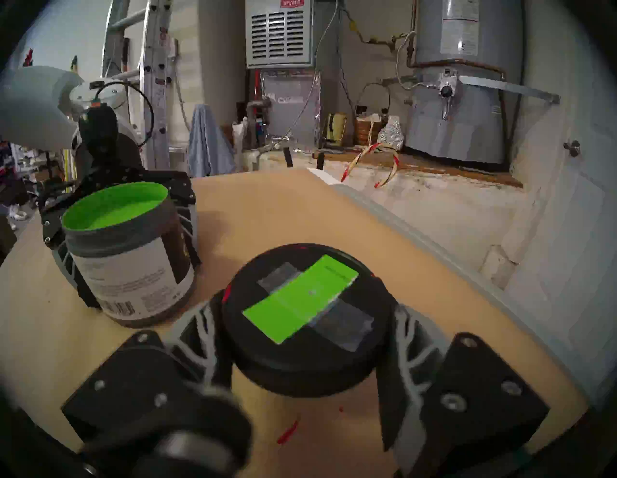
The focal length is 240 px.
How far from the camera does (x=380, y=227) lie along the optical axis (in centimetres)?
26.2

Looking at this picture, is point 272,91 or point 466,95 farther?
point 272,91

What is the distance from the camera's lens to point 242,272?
0.107 meters

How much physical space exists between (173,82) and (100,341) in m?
1.582

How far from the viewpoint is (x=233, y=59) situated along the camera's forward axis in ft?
4.503

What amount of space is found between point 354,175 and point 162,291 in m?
1.164

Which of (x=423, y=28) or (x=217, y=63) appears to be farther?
(x=217, y=63)

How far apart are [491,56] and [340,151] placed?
2.987ft

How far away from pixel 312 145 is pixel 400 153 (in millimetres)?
520

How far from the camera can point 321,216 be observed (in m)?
0.286

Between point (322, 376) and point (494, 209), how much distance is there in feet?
4.745

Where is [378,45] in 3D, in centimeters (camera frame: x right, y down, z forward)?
(50.4, -128.4, 142.8)

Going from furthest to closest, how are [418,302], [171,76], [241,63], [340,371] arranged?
[241,63] → [171,76] → [418,302] → [340,371]

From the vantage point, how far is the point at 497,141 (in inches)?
42.51

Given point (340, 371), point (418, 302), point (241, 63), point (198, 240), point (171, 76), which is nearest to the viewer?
point (340, 371)

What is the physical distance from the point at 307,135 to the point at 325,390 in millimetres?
1441

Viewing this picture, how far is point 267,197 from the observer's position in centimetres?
32.9

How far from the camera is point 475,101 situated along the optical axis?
998mm

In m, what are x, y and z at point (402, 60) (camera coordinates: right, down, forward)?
(0.602, -1.077, 1.305)

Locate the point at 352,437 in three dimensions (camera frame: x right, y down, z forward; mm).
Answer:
(23, 99, 99)

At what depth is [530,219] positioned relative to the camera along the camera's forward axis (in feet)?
3.227

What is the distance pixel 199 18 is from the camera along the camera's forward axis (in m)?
1.039
